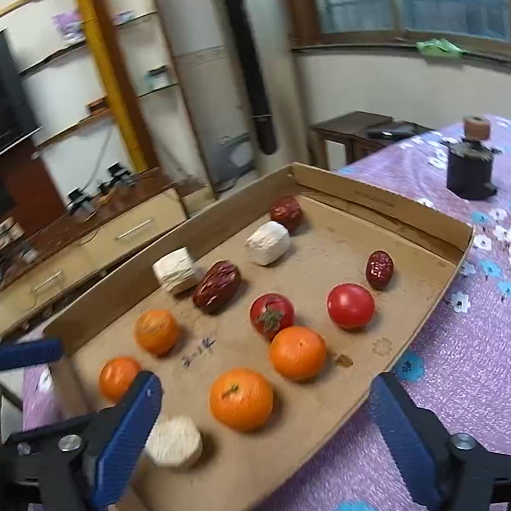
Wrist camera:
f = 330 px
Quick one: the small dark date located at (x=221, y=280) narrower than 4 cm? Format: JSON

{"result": true}

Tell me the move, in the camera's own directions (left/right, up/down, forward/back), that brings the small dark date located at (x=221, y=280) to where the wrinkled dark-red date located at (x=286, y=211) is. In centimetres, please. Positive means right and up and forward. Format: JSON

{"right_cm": 5.1, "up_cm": 6.3, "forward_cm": 4.4}

